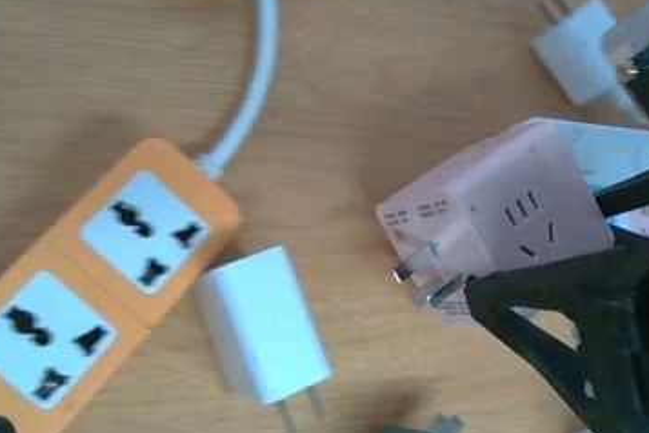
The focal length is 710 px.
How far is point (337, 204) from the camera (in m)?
0.321
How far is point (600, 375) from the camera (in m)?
0.202
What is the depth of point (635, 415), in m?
0.198
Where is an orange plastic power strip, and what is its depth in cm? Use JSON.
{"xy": [60, 319], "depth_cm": 23.7}
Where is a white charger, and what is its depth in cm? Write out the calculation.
Pixel: (251, 297)
Endpoints: (237, 261), (288, 398)
Size in pixels = √((288 − 237)² + (398 − 261)²) = 146 px
Actual size ≈ 5.0 cm
Depth = focal length × actual size ÷ size in pixels = 710 × 5.0 ÷ 146 = 24.3 cm
